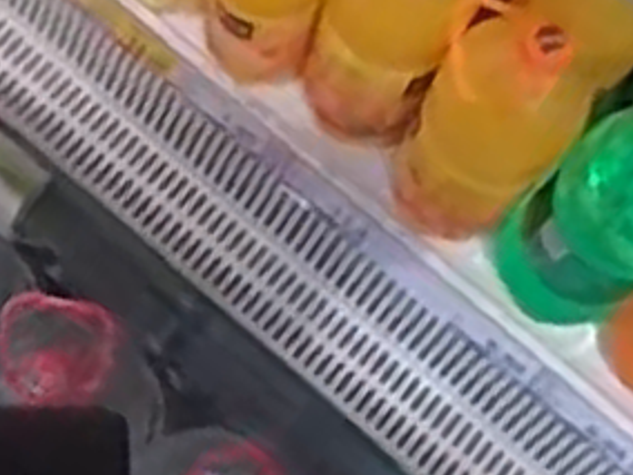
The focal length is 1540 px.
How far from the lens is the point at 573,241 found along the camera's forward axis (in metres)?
0.995

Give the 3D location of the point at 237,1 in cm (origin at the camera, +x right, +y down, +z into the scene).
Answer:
(-5.4, -16.0, 104.3)

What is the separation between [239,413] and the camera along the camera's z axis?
1.409 m

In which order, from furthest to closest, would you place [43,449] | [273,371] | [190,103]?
[273,371] → [190,103] → [43,449]

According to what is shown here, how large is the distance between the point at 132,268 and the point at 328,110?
354 millimetres

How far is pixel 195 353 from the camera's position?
1401 millimetres

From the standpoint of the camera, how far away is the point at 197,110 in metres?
1.216

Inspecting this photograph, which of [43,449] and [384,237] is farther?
[384,237]

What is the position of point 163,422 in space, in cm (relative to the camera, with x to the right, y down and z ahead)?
(-14.0, 17.0, 141.0)

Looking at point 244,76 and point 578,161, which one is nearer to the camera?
point 578,161

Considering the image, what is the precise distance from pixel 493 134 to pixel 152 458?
582mm

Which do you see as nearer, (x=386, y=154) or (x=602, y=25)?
(x=602, y=25)

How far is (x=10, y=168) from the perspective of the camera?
3.737 ft

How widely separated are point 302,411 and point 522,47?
0.602 metres

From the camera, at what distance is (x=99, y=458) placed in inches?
14.08

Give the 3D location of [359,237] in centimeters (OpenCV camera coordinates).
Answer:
(3.3, 0.0, 118.3)

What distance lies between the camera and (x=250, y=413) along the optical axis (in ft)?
4.630

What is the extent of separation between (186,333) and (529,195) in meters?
0.446

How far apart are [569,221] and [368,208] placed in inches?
8.26

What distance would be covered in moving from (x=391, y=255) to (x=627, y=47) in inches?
10.19

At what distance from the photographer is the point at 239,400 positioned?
141.0cm

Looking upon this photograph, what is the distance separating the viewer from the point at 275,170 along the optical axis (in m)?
1.189

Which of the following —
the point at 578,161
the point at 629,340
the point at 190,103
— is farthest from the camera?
the point at 190,103
